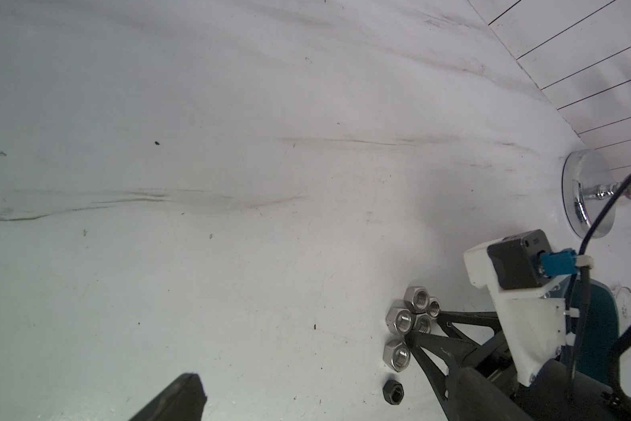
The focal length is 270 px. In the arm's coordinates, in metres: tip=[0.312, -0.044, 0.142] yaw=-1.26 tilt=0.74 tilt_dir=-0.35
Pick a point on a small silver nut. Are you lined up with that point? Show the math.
Small silver nut: pixel (397, 354)
Spot straight below the gripper: (237, 314)
Offset right in the image ≈ 0.153 m
Offset up in the image ≈ -0.049 m
Image right, in the arm's axes = (cos(yaw), sin(yaw)) = (cos(-1.26), sin(-1.26)) = (0.306, -0.952)
Image up, in the arm's axes = (-sin(yaw), cos(yaw)) = (0.952, 0.306)
Move = offset right × image right + offset up × image up = 0.153 × (0.306, -0.952) + (-0.049) × (0.952, 0.306) = (0.000, -0.161) m
Goal = tip + move = (0.312, -0.044) + (0.000, -0.161) = (0.312, -0.205) m
Length of the move = √(0.000² + (-0.161)²) = 0.161 m
Lined up (within 0.02 m)? 0.161 ≥ 0.02, so no
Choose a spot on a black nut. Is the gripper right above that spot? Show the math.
Black nut: pixel (391, 389)
Spot straight below the gripper: (237, 314)
Offset right in the image ≈ 0.144 m
Offset up in the image ≈ -0.078 m
Image right, in the arm's axes = (cos(yaw), sin(yaw)) = (cos(-1.26), sin(-1.26)) = (0.306, -0.952)
Image up, in the arm's axes = (-sin(yaw), cos(yaw)) = (0.952, 0.306)
Move = offset right × image right + offset up × image up = 0.144 × (0.306, -0.952) + (-0.078) × (0.952, 0.306) = (-0.030, -0.161) m
Goal = tip + move = (0.312, -0.044) + (-0.030, -0.161) = (0.282, -0.205) m
Length of the move = √((-0.030)² + (-0.161)²) = 0.164 m
Lined up (within 0.02 m)? 0.164 ≥ 0.02, so no
